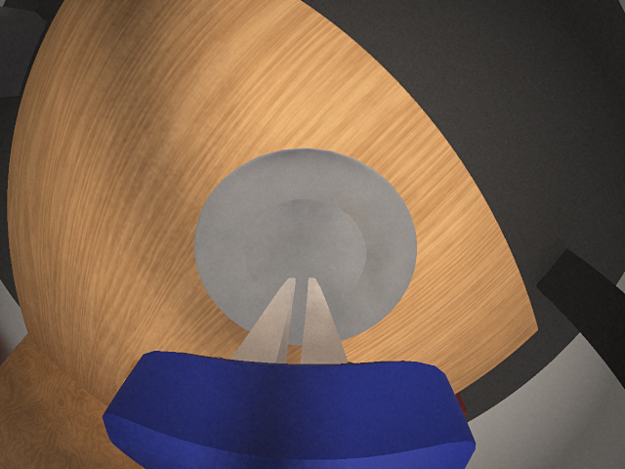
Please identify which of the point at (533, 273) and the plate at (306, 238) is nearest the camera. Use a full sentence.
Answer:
The point at (533, 273) and the plate at (306, 238) differ in depth, and the closer of them is the plate at (306, 238).
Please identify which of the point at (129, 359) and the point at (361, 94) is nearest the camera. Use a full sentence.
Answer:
The point at (129, 359) and the point at (361, 94) differ in depth, and the closer of them is the point at (361, 94).
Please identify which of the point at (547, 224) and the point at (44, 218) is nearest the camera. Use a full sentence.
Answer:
The point at (547, 224) and the point at (44, 218) differ in depth, and the closer of them is the point at (44, 218).
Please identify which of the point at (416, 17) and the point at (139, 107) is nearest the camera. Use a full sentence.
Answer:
The point at (416, 17) and the point at (139, 107) differ in depth, and the closer of them is the point at (139, 107).
